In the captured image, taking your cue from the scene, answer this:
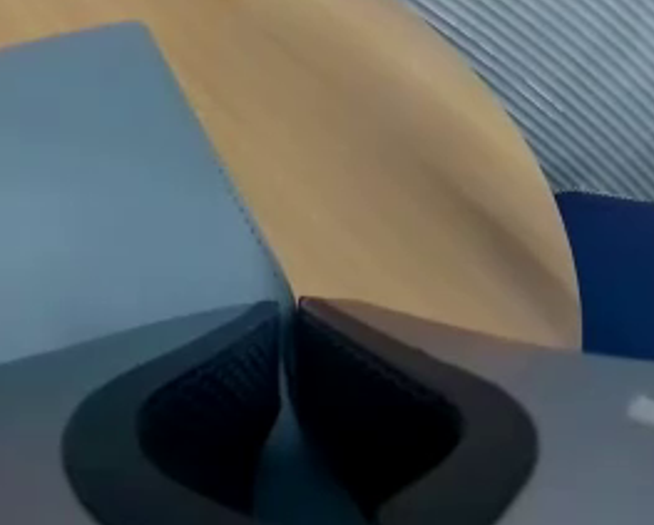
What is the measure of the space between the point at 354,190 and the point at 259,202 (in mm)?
62

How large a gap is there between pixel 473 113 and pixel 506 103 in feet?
1.22

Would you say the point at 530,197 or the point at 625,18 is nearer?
the point at 530,197

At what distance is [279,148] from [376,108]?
119 mm

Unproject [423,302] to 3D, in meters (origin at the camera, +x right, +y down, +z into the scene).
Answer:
(0.047, 0.020, 0.190)

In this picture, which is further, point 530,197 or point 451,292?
point 530,197

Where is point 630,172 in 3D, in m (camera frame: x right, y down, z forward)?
(0.625, -0.131, 0.660)

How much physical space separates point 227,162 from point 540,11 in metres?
0.70

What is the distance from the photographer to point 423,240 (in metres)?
0.22

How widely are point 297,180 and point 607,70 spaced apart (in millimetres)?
720

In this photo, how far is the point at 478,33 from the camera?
59.9 cm

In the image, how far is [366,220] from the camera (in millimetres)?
198

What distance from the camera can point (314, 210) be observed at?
0.18 metres

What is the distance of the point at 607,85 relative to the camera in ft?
1.89

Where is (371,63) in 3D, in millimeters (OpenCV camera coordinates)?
(46, -183, 316)

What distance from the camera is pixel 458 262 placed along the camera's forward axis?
0.733 ft

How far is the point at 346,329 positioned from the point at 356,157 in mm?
148

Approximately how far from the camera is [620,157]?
64.9 centimetres

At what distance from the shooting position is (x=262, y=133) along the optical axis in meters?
0.19

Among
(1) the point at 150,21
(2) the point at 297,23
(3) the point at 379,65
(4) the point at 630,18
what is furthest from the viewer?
(4) the point at 630,18

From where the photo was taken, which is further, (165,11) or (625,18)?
(625,18)

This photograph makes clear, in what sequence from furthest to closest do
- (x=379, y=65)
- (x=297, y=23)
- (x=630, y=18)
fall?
(x=630, y=18), (x=379, y=65), (x=297, y=23)

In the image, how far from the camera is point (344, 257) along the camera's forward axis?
177 millimetres
